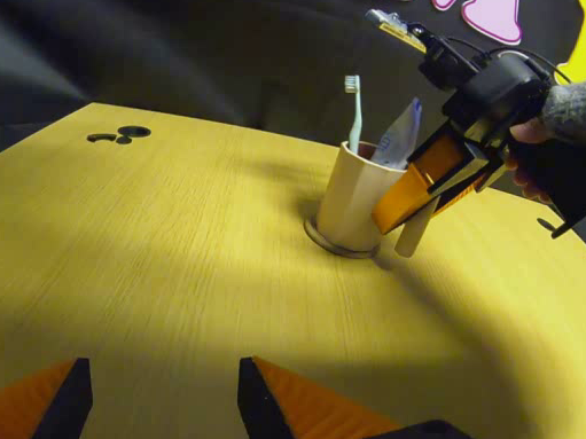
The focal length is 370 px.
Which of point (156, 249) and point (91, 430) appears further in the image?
point (156, 249)

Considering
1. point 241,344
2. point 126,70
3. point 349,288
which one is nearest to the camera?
point 241,344

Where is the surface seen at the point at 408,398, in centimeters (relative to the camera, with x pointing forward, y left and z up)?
(23.3, -9.7, -14.4)

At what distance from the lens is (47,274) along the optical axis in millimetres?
228

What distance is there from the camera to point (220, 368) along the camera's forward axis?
0.709ft

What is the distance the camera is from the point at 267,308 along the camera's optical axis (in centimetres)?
27.8

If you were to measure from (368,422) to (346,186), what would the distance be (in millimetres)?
278

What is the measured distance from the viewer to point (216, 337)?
0.777 ft

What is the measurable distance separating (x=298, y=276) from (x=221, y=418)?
0.164m

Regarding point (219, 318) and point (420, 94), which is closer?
point (219, 318)

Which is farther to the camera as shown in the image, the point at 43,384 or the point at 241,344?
the point at 241,344

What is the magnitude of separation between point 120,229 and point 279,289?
15.5 cm

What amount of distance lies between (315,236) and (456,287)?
0.172 metres

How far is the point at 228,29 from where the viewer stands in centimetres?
50.9

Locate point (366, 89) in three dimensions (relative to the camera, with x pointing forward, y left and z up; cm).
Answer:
(59.6, -14.0, 24.5)

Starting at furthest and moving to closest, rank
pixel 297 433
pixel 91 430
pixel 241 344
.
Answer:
pixel 241 344, pixel 91 430, pixel 297 433

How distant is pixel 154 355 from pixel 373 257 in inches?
9.98

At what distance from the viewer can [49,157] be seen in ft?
1.253

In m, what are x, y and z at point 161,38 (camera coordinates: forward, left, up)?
(0.507, 0.195, 0.341)

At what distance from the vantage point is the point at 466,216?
1.745 feet

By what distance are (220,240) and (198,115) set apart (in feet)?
1.235

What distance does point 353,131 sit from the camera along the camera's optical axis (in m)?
0.374

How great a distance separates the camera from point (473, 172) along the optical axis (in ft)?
0.981
